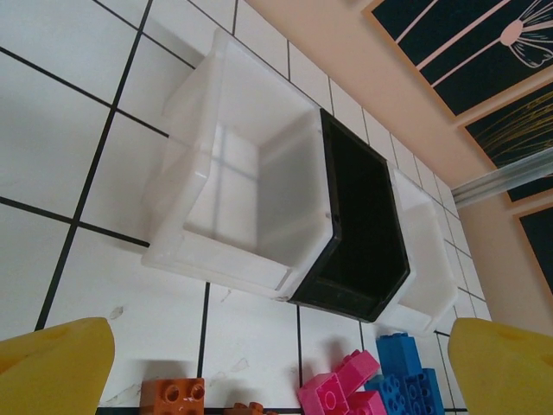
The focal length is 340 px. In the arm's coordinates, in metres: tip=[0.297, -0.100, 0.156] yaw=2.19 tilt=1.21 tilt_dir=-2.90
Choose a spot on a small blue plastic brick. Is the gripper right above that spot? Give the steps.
Small blue plastic brick: pixel (398, 354)
Spot straight below the gripper: (86, 381)
Gap right in the image ≈ 0.298 m
Gap up in the image ≈ 0.051 m
Image right, in the arm's axes = (cos(yaw), sin(yaw)) = (cos(2.19), sin(2.19)) = (-0.580, 0.814)
Image up, in the arm's axes = (-sin(yaw), cos(yaw)) = (-0.814, -0.580)
Move = gap right × image right + gap up × image up = 0.298 × (-0.580, 0.814) + 0.051 × (-0.814, -0.580) = (-0.214, 0.213) m
Goal = tip + move = (0.297, -0.100) + (-0.214, 0.213) = (0.083, 0.113) m
Length of the move = √((-0.214)² + 0.213²) = 0.302 m
Lined up (within 0.02 m)? 0.302 ≥ 0.02, so no
